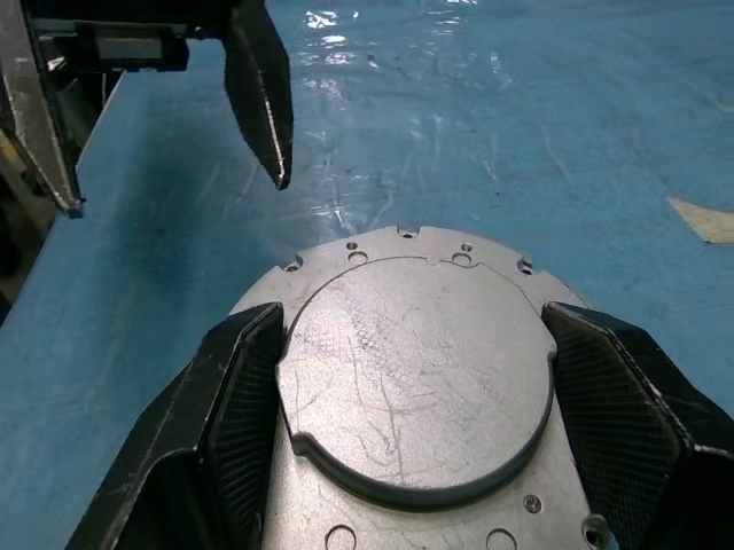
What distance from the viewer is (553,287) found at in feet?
0.350

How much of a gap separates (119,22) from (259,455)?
0.419 feet

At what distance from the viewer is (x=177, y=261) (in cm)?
18.5

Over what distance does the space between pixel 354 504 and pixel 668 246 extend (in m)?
0.167

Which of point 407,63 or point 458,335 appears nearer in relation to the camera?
point 458,335

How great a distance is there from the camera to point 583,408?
0.269ft

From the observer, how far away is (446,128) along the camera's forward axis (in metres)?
0.240

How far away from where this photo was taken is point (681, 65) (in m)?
0.280

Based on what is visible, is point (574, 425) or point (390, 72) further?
point (390, 72)

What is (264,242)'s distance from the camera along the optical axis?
190 mm

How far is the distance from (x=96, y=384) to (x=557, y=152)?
221mm

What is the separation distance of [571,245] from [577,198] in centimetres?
3.1

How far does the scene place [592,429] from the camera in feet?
0.257

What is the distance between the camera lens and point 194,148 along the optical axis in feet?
0.790

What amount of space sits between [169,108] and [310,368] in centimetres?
24.6

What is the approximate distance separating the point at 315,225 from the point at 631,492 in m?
0.151

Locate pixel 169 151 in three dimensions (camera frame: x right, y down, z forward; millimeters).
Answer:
(-103, -67, 240)

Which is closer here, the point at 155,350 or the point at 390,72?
the point at 155,350

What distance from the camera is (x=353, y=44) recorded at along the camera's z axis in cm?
32.1

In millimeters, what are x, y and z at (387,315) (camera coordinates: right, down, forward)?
(5, 8, 95)

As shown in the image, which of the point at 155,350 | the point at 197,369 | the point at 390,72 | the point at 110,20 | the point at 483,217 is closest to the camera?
the point at 197,369

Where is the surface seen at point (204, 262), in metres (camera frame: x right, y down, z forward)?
(-0.064, -0.006, 0.183)

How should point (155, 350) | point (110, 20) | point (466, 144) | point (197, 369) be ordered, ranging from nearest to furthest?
point (197, 369) → point (110, 20) → point (155, 350) → point (466, 144)
